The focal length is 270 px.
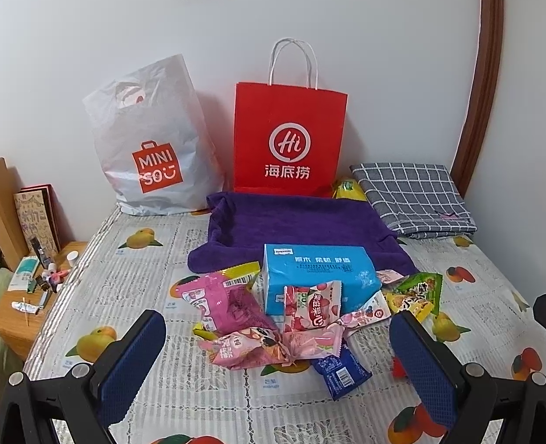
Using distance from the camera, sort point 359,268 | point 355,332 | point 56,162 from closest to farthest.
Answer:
point 355,332
point 359,268
point 56,162

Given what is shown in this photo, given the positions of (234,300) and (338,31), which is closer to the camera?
(234,300)

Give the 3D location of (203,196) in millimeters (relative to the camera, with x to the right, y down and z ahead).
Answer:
(-146, -54, 552)

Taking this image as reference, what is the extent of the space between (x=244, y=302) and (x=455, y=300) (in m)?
0.361

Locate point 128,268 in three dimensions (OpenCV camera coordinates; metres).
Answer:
(-0.238, 0.074, 0.393)

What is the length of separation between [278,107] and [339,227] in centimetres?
27.4

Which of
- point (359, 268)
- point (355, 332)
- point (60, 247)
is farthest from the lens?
point (60, 247)

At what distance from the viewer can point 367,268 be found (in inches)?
13.92

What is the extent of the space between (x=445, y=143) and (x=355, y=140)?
0.313m

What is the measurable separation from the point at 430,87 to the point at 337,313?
661 mm

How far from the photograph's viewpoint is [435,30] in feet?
1.611

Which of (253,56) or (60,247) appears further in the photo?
(60,247)

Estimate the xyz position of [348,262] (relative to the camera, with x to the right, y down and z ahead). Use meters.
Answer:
(0.105, 0.056, 0.362)

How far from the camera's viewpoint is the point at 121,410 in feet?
0.196

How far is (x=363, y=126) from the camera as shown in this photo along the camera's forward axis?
0.638 m

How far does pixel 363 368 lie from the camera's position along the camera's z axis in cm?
25.8

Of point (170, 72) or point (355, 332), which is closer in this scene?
point (355, 332)

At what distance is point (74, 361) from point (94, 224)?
0.580 m

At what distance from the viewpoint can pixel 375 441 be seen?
0.192 m

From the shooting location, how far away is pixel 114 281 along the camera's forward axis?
0.363 metres

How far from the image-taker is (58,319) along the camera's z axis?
0.276 metres

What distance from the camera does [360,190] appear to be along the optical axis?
627 mm

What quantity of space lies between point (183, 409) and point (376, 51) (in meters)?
0.770
